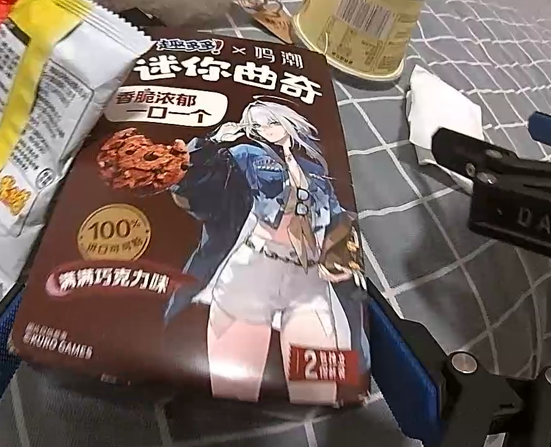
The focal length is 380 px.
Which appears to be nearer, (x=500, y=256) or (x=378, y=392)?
(x=378, y=392)

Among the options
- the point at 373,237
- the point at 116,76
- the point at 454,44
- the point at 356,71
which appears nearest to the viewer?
the point at 116,76

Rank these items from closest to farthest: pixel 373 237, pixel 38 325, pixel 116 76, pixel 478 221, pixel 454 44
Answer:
pixel 38 325
pixel 116 76
pixel 478 221
pixel 373 237
pixel 454 44

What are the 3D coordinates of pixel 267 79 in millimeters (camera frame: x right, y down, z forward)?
(-2, -57, 143)

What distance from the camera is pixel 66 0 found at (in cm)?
10.3

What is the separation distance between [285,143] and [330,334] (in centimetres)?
6.3

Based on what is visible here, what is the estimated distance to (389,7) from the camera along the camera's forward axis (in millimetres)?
188

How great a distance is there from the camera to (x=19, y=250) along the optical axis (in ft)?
0.361

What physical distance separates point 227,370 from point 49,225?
0.201ft

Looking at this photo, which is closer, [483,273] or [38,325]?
[38,325]

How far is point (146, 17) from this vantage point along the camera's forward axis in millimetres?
187

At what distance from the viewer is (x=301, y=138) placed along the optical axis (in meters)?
0.127

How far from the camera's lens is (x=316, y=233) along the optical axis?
10.7cm

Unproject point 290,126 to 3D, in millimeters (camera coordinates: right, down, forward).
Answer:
(6, -34, 130)

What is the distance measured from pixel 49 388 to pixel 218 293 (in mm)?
75

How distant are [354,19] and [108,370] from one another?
0.214 meters

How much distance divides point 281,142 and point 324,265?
0.149 ft

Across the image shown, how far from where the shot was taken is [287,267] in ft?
0.324

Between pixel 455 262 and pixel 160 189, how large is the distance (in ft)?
0.467

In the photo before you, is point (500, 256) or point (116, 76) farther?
point (500, 256)

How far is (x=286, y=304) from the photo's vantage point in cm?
9.3

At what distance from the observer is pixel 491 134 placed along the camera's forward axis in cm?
24.8

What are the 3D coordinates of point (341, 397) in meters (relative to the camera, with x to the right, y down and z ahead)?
(0.017, 0.041, 0.083)
